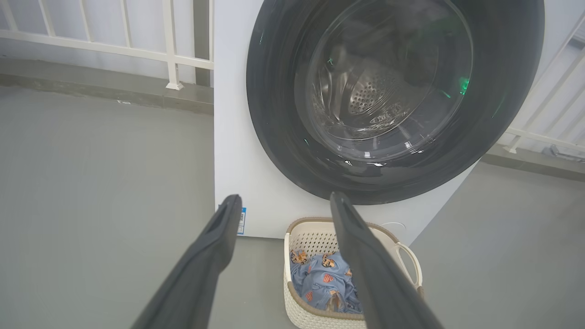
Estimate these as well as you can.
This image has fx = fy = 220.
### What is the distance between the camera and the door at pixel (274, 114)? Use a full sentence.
The door at pixel (274, 114) is at a depth of 38.3 cm.

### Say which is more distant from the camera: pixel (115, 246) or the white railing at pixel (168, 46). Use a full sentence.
Of pixel (115, 246) and the white railing at pixel (168, 46), the one with the larger depth is the white railing at pixel (168, 46).

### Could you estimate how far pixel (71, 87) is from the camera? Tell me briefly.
From the lens, pixel (71, 87) is about 101.0 cm away.

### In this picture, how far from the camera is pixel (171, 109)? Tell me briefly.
Pixel (171, 109) appears at a camera distance of 111.9 cm.

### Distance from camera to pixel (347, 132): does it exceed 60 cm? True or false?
false

